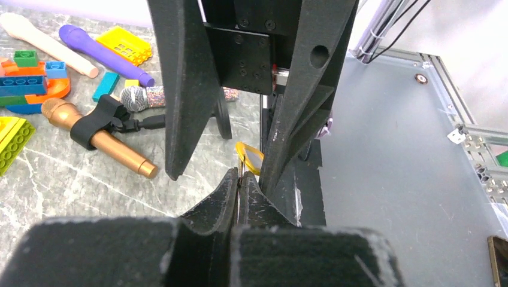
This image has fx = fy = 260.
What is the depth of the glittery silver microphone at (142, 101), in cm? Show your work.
Real size ≈ 4.3 cm
Endpoints: (142, 87), (142, 110)
Size in the image = 110 - 87 = 23 px
Depth = focal length × real size / size in the image = 260 × 4.3 / 23 = 48.6 cm
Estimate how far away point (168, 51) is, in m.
0.13
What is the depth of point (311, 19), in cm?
10.6
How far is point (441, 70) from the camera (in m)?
0.79
